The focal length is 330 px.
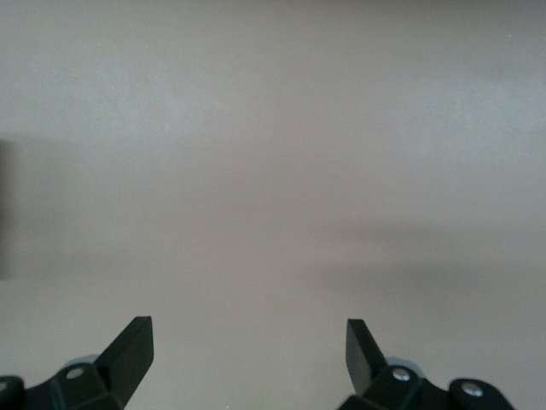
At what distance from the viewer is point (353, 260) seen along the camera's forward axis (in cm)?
58.3

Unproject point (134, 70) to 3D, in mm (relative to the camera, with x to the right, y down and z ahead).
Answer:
(-230, -222, 536)

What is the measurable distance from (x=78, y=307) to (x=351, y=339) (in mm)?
623

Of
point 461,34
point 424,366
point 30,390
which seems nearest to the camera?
point 30,390

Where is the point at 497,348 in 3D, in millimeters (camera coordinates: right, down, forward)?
(413, 264, 606)

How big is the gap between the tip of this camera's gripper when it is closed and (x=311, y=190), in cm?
41.6

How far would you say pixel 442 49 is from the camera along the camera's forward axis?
20.73 inches

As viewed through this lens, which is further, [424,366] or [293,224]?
[424,366]

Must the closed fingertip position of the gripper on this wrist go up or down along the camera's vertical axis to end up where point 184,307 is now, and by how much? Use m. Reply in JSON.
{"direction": "down", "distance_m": 0.123}

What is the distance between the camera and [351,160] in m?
0.556

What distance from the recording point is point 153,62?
0.534 metres

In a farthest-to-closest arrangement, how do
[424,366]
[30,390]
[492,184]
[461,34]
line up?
[424,366]
[492,184]
[461,34]
[30,390]

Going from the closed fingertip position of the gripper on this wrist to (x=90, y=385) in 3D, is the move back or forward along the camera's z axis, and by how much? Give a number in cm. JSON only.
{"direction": "back", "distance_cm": 6.3}

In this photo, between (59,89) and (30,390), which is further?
(59,89)

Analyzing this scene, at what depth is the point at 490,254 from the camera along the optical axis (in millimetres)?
578

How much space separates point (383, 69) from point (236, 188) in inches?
12.18

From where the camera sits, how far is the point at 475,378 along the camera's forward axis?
24.25 inches

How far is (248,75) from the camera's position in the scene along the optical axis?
0.536 meters

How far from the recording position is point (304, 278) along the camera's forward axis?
1.932ft

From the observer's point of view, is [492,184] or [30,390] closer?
[30,390]

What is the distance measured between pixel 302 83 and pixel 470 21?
0.926ft

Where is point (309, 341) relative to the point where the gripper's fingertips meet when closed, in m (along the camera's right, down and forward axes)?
(0.074, 0.189, 0.444)

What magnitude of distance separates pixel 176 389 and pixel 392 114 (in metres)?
0.637

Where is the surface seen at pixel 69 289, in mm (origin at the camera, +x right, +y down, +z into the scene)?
(-375, 151, 596)

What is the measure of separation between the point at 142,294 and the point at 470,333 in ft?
1.983

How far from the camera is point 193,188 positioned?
1.854ft

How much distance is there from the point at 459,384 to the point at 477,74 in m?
0.578
